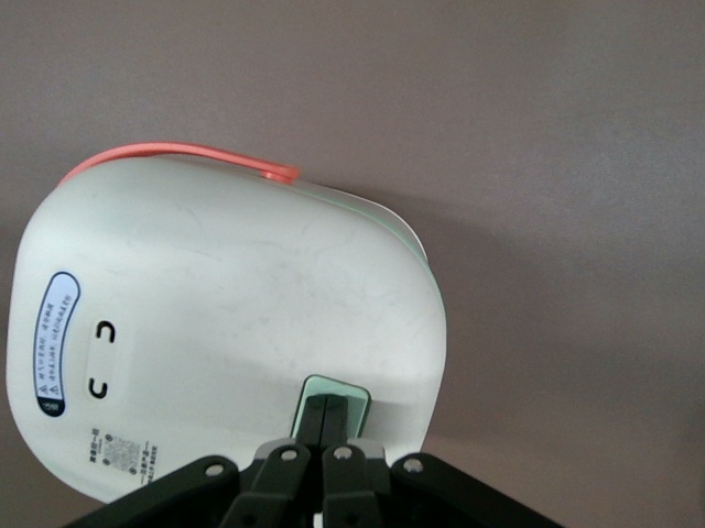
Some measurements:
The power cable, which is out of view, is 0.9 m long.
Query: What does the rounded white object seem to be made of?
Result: It seems to be made of smooth plastic.
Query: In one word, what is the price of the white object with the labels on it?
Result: Unknown; the photo can't tell me that.
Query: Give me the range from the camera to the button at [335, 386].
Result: Approximately 0.157 m.
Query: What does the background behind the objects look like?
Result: It is a plain, smooth grayish-brown surface.
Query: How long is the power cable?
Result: It is 0.9 m long.
